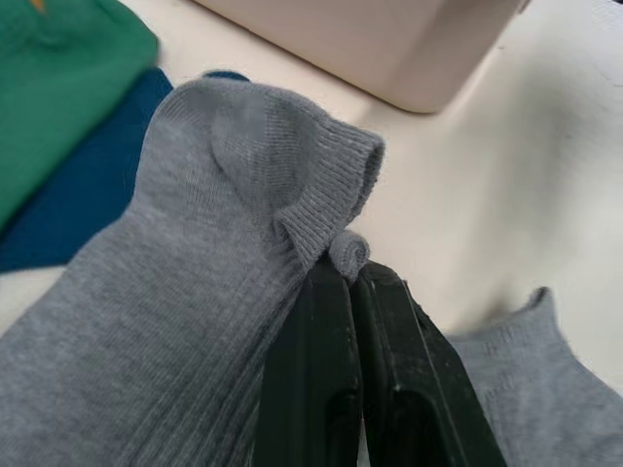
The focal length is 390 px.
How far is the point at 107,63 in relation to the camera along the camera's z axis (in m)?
0.176

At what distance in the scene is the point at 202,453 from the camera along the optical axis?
74 millimetres

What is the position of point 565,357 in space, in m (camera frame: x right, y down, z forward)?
(0.081, 0.040, 0.121)

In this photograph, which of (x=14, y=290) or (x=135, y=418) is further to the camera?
(x=14, y=290)

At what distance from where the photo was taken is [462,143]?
0.214 metres

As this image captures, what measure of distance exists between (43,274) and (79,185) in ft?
0.124

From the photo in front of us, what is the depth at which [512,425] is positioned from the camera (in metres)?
0.101

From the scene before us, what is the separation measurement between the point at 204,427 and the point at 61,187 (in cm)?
10.8

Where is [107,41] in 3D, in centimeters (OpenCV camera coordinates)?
(-9.6, -9.0, 17.8)

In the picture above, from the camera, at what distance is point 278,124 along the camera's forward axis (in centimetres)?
9.8

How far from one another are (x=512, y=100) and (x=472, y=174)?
97 mm

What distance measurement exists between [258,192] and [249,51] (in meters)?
0.147

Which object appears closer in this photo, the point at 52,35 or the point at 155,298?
the point at 155,298

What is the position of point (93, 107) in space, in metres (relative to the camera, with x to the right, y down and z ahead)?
(-0.094, -0.054, 0.164)

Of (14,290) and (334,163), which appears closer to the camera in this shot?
(334,163)

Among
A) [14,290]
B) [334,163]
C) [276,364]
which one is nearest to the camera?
[276,364]

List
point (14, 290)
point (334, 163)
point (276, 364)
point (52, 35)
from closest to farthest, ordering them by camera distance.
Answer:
point (276, 364)
point (334, 163)
point (14, 290)
point (52, 35)

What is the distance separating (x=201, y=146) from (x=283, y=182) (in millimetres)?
33

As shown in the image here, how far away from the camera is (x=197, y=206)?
0.109 metres

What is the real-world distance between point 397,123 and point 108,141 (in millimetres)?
144

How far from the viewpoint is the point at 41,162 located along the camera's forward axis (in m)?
0.143

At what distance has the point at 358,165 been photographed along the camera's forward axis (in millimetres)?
80

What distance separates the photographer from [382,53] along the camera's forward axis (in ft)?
0.598
